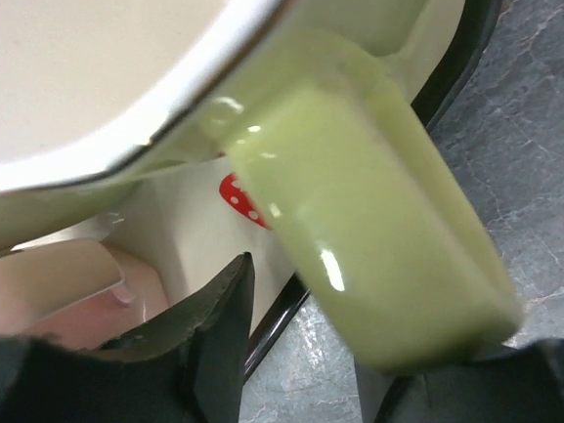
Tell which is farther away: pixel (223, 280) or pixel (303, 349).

pixel (303, 349)

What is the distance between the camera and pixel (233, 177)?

~16.0 cm

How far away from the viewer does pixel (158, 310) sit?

~16.4 cm

